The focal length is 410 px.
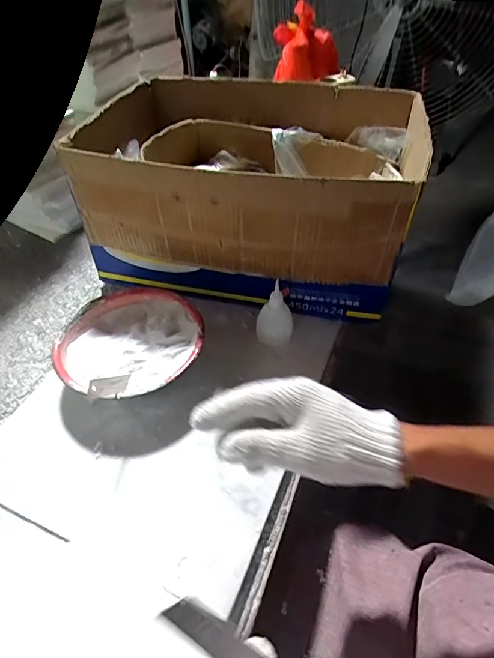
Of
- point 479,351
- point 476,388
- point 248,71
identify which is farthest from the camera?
point 248,71

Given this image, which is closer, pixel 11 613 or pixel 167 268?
pixel 11 613

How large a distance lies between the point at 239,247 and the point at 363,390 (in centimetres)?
100.6

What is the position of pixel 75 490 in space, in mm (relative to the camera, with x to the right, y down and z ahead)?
(-169, 159, 406)

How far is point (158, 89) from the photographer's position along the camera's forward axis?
0.626 meters

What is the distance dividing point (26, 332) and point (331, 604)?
500 mm

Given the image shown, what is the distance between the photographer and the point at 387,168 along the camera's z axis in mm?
598

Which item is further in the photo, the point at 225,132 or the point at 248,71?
the point at 248,71

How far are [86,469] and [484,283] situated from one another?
145.9cm

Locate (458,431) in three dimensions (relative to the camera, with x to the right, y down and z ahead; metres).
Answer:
(0.161, 0.078, 0.312)

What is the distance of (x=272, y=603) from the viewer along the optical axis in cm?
44.5

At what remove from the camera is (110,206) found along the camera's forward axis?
0.497 m

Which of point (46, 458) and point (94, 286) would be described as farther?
point (94, 286)

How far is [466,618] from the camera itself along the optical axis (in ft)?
1.227

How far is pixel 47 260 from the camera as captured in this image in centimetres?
66.7

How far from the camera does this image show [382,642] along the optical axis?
14.50 inches

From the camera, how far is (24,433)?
1.474 ft

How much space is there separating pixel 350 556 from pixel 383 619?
0.071 metres

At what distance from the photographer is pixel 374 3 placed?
1.059 m

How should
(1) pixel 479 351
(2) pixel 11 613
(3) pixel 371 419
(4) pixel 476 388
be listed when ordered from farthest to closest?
(1) pixel 479 351 > (4) pixel 476 388 > (2) pixel 11 613 > (3) pixel 371 419

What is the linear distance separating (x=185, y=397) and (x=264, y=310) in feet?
0.459

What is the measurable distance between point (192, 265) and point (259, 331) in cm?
12.2

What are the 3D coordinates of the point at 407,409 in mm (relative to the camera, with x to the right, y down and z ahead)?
(531, 267, 1357)
